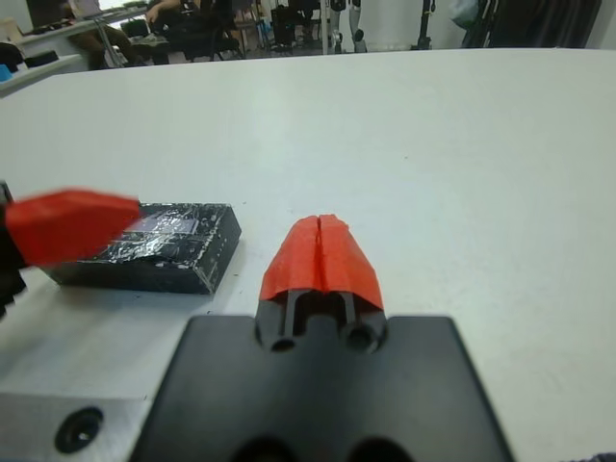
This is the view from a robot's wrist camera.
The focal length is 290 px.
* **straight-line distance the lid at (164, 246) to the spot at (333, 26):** 3149 mm
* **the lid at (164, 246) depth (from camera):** 165 mm
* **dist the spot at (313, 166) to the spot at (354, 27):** 2846 mm
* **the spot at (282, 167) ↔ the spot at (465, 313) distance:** 194 mm
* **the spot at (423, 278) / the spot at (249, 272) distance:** 102 mm
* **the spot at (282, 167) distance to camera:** 266 mm
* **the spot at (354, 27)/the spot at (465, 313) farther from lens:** The spot at (354, 27)
